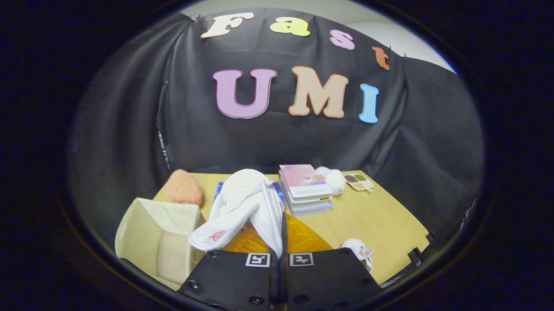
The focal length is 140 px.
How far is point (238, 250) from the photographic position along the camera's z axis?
0.236 ft

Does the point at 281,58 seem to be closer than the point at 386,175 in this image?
Yes

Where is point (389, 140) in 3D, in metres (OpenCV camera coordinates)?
(0.849, -0.185, 0.852)

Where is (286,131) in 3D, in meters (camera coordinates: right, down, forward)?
(0.033, -0.185, 0.764)

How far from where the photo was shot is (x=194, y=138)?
69.4 centimetres

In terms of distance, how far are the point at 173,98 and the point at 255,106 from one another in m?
0.496

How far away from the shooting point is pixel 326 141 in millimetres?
822

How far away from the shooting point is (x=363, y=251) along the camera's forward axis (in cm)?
26.0

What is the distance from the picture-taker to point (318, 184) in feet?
1.705

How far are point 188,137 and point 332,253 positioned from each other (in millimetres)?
863

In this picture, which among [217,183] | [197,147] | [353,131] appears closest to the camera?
[217,183]

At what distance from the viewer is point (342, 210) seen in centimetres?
51.1

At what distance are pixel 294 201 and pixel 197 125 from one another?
66.5cm

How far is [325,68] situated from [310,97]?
246 mm

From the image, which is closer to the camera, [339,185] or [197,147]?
[339,185]

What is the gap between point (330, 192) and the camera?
1.565ft

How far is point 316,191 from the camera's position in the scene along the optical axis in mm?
476
